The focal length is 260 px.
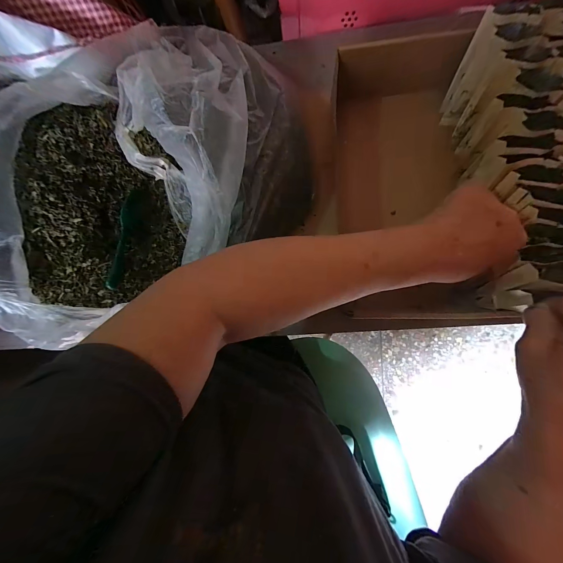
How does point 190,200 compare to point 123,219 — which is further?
point 123,219

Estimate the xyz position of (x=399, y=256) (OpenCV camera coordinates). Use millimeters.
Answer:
(97, -21, 215)

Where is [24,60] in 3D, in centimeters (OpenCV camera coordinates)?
(-34.3, -29.5, 35.0)

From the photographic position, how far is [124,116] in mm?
300

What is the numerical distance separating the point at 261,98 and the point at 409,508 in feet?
2.041

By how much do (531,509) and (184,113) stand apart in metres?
0.493

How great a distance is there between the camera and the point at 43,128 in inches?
12.14

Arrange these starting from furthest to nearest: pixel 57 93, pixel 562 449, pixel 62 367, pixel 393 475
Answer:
pixel 393 475 → pixel 57 93 → pixel 562 449 → pixel 62 367

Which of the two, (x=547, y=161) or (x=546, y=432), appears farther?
(x=547, y=161)

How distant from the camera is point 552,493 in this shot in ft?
0.731

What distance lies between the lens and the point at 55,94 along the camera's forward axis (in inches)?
11.50

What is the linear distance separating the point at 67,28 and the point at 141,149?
0.224 metres

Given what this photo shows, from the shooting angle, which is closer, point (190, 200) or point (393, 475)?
point (190, 200)

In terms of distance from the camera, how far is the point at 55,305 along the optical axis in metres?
0.336

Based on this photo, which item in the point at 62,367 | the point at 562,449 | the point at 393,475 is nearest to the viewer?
the point at 62,367

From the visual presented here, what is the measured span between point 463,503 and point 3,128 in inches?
24.29

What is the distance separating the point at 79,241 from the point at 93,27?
1.040 ft

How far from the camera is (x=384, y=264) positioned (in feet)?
0.702

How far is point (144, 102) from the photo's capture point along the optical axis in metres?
0.255

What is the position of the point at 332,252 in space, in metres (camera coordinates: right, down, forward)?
(0.040, -0.023, 0.208)

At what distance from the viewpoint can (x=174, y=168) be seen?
330 millimetres

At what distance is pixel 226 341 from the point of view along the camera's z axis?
213 mm

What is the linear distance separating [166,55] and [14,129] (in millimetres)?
187
